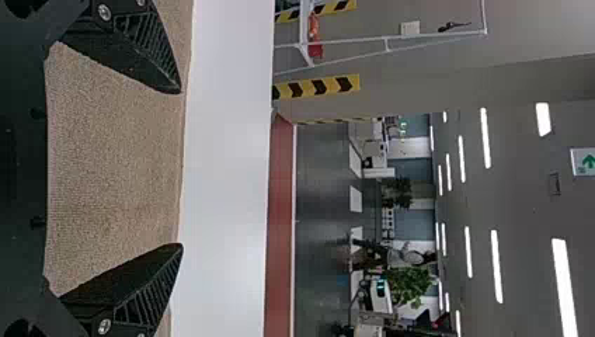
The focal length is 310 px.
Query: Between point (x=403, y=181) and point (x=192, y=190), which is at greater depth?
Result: Point (x=403, y=181) is the farther one.
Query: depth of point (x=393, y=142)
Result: Somewhere near 12.5m.
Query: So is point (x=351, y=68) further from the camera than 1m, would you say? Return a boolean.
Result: true
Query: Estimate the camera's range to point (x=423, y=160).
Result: It's roughly 12.9m from the lens.
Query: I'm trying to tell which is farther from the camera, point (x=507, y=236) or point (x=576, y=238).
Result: Probably point (x=507, y=236).
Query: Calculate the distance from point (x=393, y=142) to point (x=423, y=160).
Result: The distance is about 1.7m.
